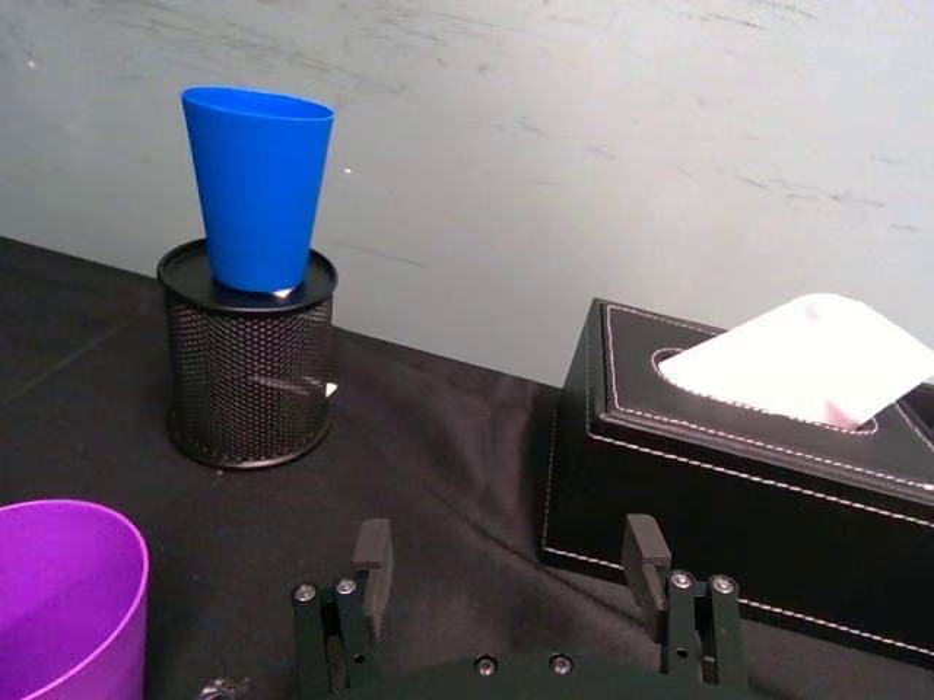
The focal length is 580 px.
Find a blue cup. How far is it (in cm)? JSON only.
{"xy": [257, 142], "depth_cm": 22.9}
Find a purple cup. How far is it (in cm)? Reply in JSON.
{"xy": [73, 557], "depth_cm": 17.4}
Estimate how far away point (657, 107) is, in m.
0.556
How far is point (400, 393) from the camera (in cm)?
38.5
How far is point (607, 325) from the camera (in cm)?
31.9
